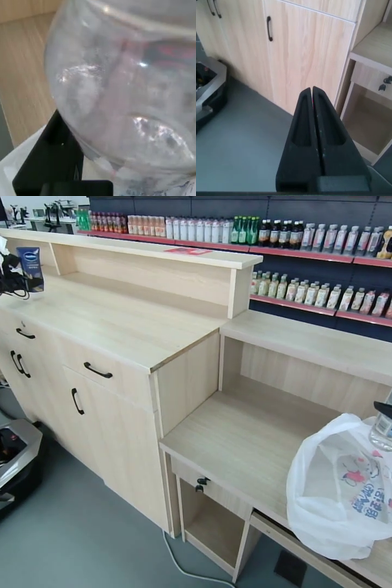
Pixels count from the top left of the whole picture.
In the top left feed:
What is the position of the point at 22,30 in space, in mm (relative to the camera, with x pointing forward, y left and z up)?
(579, 200, 181)

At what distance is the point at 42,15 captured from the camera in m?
0.61

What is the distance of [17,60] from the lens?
0.53m

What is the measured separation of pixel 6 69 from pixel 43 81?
3.75 inches

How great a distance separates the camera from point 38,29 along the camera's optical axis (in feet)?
1.92

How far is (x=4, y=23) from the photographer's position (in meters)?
0.59

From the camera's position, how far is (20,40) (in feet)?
1.84

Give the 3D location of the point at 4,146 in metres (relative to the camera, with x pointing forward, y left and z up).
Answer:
(1.063, 0.440, -0.229)

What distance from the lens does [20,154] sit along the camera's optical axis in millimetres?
314

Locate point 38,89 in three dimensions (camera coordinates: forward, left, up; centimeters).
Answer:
(48.9, 13.0, 2.0)

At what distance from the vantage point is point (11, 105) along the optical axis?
1.532ft

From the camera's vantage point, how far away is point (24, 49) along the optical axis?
546 millimetres

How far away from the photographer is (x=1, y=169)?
11.93 inches
